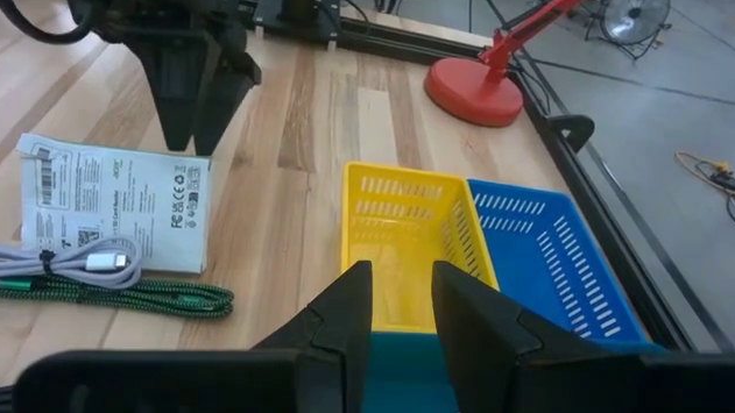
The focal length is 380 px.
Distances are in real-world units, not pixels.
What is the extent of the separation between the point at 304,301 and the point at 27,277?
0.180 metres

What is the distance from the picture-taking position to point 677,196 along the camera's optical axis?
2343 mm

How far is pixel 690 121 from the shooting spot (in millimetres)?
3151

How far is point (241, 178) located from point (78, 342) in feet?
0.592

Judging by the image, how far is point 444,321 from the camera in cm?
9.4

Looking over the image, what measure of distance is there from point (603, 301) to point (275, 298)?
265 mm

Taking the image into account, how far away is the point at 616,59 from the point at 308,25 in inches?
167.82

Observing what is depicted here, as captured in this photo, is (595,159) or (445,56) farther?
(595,159)

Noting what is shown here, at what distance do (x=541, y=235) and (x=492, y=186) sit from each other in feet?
0.273

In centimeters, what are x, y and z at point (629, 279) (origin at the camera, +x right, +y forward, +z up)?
(26.6, 38.1, -7.4)

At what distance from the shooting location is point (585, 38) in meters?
3.960

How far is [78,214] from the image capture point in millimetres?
252

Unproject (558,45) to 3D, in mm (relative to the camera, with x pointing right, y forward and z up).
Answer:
(1839, 3644, 1546)

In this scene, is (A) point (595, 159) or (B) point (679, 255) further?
(A) point (595, 159)

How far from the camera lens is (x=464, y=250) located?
0.319 metres

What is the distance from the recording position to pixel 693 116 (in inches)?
127.54

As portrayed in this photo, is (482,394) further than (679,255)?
No

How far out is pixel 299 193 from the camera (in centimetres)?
36.7

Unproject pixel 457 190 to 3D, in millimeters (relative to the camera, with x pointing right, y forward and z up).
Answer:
(82, 348, 15)

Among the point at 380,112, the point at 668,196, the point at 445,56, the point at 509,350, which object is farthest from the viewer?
the point at 668,196

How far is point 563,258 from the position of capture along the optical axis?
1.167ft

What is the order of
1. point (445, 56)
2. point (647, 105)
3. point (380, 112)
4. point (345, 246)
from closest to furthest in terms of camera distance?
point (345, 246) → point (380, 112) → point (445, 56) → point (647, 105)

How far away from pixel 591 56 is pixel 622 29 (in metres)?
0.503
